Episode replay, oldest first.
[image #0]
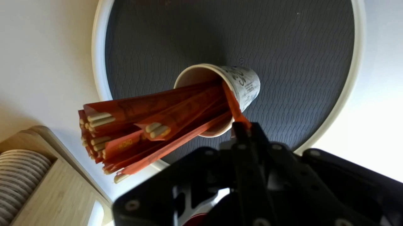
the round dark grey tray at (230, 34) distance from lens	36.0 centimeters
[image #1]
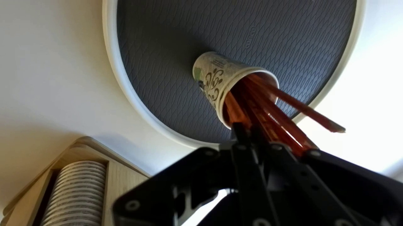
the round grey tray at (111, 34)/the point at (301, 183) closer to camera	The point at (301, 183)
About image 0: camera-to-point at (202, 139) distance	40.4 centimeters
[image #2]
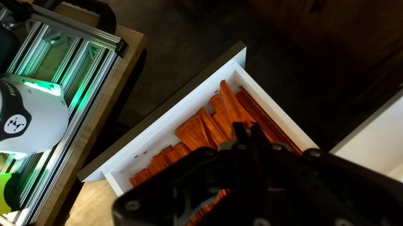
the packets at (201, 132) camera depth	50.7 centimeters
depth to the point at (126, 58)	58.5 centimeters
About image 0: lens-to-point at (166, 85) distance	36.8 centimeters
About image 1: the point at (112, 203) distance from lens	33.1 centimeters
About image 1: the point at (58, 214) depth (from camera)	30.3 centimeters
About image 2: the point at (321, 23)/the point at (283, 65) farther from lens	The point at (283, 65)
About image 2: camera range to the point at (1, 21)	62.1 centimeters
